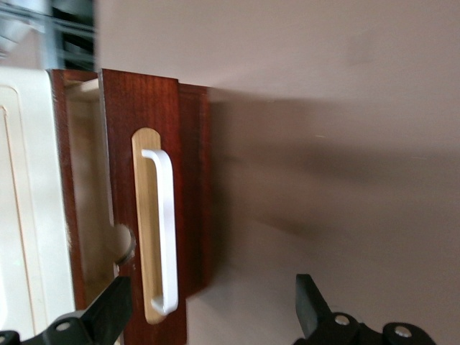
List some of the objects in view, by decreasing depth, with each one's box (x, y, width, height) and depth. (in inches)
1. white panel door: [0, 86, 34, 252]; 11.9 in
2. dark brown wooden cabinet: [50, 70, 161, 275]; 11.6 in

